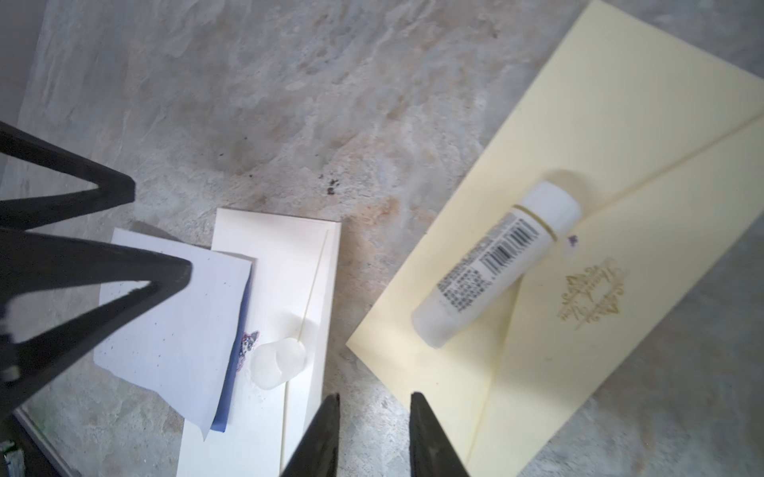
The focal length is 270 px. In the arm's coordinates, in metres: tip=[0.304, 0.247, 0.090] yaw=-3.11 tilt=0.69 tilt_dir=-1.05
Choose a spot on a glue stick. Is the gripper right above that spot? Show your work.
Glue stick: at (496, 264)
Spot straight below the gripper: (408, 361)
Gap right in the picture ≈ 0.049 m
Gap up in the picture ≈ 0.051 m
Picture right, in the arm's axes = (cos(yaw), sin(yaw)) = (cos(-3.11), sin(-3.11)) = (-1.000, -0.032)
Picture up, in the arm's axes = (-sin(yaw), cos(yaw)) = (0.032, -1.000)
Move = gap right * picture right + gap up * picture up = 0.049 * (-1.000, -0.032) + 0.051 * (0.032, -1.000) = (-0.047, -0.053) m
Target = tip + move = (0.304, 0.247) + (-0.047, -0.053) = (0.257, 0.194) m
Length of the move = sqrt((-0.047)^2 + (-0.053)^2) = 0.071 m
Lined up (within 0.02 m)? 0.071 >= 0.02, so no
